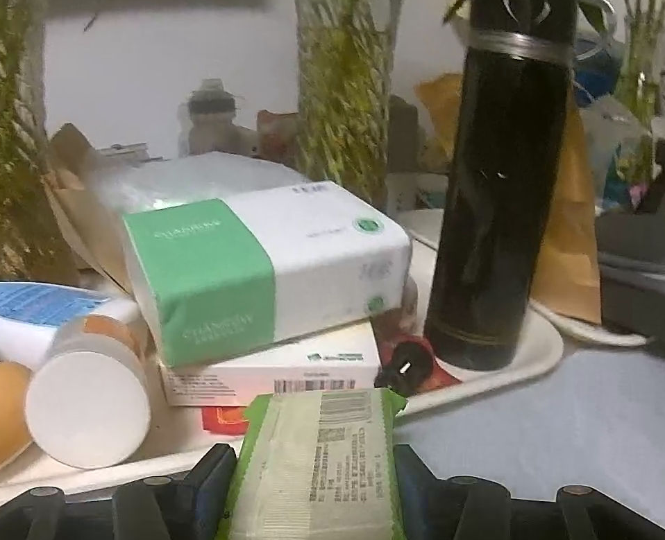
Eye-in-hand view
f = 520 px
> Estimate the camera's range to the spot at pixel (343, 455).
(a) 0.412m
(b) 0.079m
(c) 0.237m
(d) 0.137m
(d)
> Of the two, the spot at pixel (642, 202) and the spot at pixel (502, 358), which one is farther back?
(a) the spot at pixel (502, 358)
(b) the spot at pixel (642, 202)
(b)
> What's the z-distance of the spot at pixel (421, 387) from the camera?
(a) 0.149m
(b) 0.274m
(b)
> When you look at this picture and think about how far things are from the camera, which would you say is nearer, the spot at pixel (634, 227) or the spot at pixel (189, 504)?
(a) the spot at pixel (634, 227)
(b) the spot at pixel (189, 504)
(b)
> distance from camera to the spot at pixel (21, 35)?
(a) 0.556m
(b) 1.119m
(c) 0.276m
(c)
